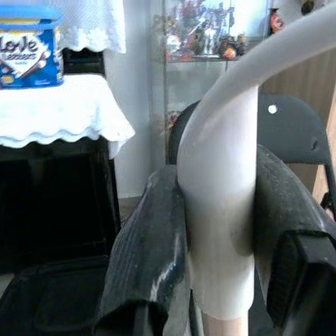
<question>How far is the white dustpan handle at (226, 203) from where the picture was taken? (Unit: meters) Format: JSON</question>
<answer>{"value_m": 0.070}</answer>
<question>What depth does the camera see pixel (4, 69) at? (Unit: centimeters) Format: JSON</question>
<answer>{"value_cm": 61.5}</answer>
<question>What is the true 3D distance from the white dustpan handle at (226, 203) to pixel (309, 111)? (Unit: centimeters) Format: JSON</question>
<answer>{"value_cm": 73.4}</answer>
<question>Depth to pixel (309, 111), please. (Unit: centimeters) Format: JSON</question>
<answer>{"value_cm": 70.3}</answer>
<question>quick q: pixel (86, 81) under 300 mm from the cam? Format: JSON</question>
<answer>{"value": false}</answer>
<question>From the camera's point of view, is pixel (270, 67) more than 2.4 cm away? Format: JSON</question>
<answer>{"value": true}</answer>
